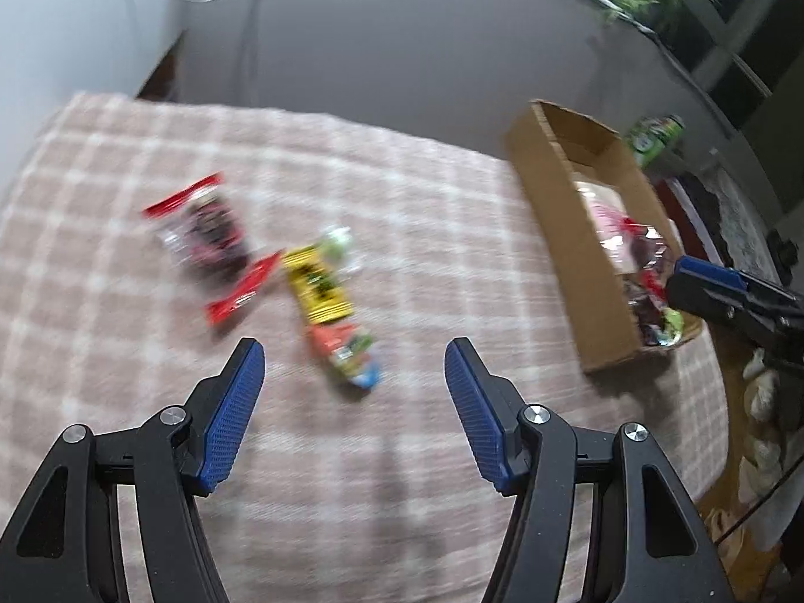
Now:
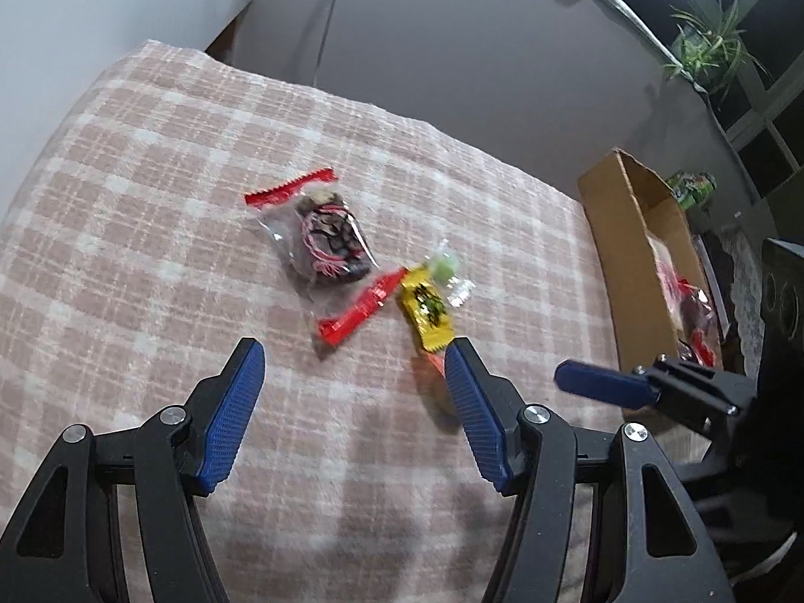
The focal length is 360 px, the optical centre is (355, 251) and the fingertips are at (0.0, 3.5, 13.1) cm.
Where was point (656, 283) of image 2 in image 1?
[588, 227]
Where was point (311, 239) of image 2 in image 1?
[191, 237]
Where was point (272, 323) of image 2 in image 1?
[175, 313]
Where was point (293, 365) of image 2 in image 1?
[195, 347]
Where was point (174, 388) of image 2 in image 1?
[103, 374]
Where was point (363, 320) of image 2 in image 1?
[243, 301]
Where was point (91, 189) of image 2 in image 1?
[36, 227]
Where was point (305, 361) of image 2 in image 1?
[204, 342]
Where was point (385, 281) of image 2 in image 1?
[265, 264]
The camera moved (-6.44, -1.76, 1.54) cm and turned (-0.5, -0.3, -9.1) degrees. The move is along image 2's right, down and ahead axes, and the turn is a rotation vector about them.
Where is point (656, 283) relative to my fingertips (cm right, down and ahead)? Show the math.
Same point in image 1: (588, 227)
Lens distortion: too large to triangulate
Depth by eye ≈ 21.7 cm
Right of the camera ≈ 24.8 cm
Down from the camera ≈ 2.7 cm
Offset = (right, down, depth) - fingertips = (24.8, 2.7, 21.7) - (0.0, 3.5, 13.1) = (24.8, -0.8, 8.6) cm
Would closing now pinch that exact spot? no
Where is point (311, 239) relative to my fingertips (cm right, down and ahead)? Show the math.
Same point in image 1: (191, 237)
Lens distortion: too large to triangulate
Depth by eye ≈ 16.7 cm
Right of the camera = (x - centre x) · depth / focal length = (311 - 355) · 16.7 / 360 = -2.0 cm
Down from the camera = (y - centre y) · depth / focal length = (239 - 251) · 16.7 / 360 = -0.6 cm
Offset = (right, down, depth) - fingertips = (-2.0, -0.6, 16.7) - (0.0, 3.5, 13.1) = (-2.0, -4.1, 3.6) cm
Would closing now pinch that exact spot? no
